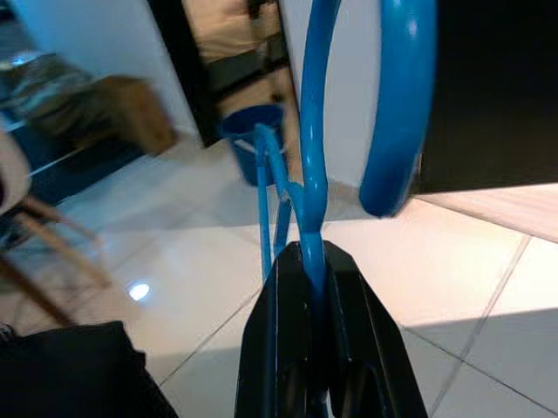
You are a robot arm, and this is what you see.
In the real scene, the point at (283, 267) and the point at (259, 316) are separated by 1.4 centimeters, point to point.
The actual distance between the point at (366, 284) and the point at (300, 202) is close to 2.8 centimeters.
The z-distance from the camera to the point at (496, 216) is 111.6 centimeters.
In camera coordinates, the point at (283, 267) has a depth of 8.5 centimeters.
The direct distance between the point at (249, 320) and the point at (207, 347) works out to 101.9 centimeters.
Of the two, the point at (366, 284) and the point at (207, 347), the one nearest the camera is the point at (366, 284).
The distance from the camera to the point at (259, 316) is 7.5 centimeters.
